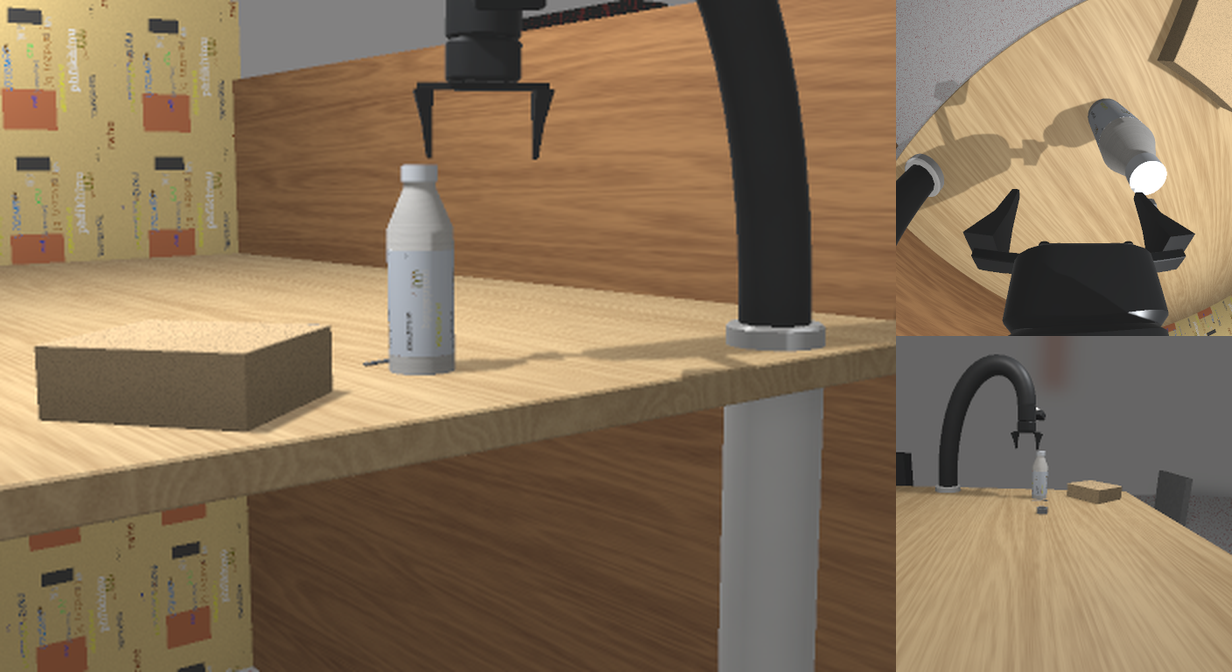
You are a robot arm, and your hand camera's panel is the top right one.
The point at (1058, 68) is it farther from camera than the bottle seen at (1126, 145)?
Yes
how far between the bottle seen at (1126, 145) and the point at (897, 107)
(in cm)
174.6 cm
What is the distance between the box seen at (1214, 51) and the point at (1022, 20), measured point to point? (in cm)
111.4 cm
Which sits closer to the camera, the box seen at (1214, 51) or the point at (936, 51), in this frame?
The box seen at (1214, 51)
depth from camera for the point at (1094, 23)
(in cm)
21.6 cm
In terms of distance to the camera, which is greater: the point at (1088, 213) or the point at (1068, 19)?
The point at (1088, 213)
The point at (1022, 20) is less than 40 cm from camera, true?
No
How far is the point at (897, 107) from where the picture was taken? (in cm)
113.9 cm
